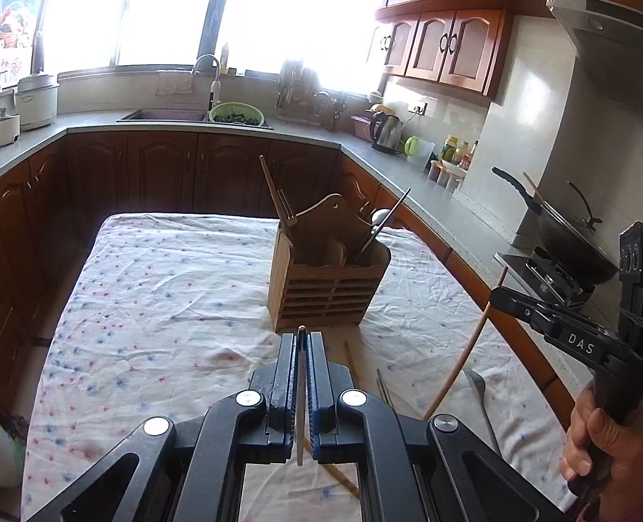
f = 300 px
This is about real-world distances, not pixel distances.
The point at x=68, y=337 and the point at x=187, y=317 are 18.0 cm apart.
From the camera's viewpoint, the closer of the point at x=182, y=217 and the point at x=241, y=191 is the point at x=182, y=217.
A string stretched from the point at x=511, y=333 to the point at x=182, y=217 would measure 78.1 cm.
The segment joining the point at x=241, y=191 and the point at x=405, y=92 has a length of 134.2 cm.
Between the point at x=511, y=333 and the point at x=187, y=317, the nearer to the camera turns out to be the point at x=187, y=317.
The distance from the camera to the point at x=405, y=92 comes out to 180.3 cm.
